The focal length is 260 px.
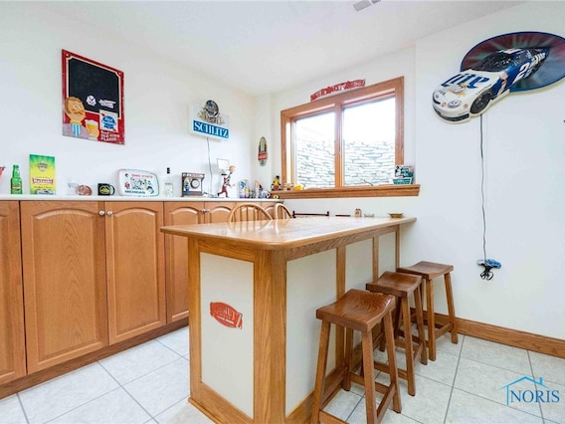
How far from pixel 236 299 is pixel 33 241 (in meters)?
1.31

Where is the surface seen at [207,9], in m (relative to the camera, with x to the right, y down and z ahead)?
(-0.57, -1.54, 2.01)

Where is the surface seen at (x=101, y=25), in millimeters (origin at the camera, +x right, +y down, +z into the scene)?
(-1478, -1536, 2209)

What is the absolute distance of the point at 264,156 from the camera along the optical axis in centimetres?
360

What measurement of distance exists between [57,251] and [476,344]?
3.01 meters

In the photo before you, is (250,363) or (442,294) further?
(442,294)

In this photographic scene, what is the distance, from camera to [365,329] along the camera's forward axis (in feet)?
3.44

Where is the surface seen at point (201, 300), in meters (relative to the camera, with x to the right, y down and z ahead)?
(-0.41, 0.45, 1.34)

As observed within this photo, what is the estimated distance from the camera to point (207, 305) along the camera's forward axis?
1.31 m

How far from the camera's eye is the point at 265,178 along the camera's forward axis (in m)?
3.64

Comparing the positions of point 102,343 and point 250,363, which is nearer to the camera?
point 250,363

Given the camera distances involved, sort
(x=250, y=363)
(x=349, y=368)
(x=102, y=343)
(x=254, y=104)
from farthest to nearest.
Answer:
(x=254, y=104), (x=102, y=343), (x=349, y=368), (x=250, y=363)

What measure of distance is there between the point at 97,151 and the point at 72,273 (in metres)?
1.09

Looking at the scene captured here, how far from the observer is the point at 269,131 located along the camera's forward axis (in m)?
3.57

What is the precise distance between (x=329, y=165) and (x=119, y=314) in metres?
2.54

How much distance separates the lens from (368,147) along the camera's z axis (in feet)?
9.50

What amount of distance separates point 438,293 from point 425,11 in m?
2.33

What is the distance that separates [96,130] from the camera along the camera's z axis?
226cm

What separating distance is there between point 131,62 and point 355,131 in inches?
92.7

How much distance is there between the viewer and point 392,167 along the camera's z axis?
8.97 feet

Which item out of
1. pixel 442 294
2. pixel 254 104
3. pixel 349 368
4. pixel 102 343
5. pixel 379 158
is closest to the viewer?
pixel 349 368

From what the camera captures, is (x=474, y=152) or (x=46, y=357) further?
(x=474, y=152)

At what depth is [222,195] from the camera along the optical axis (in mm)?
3263
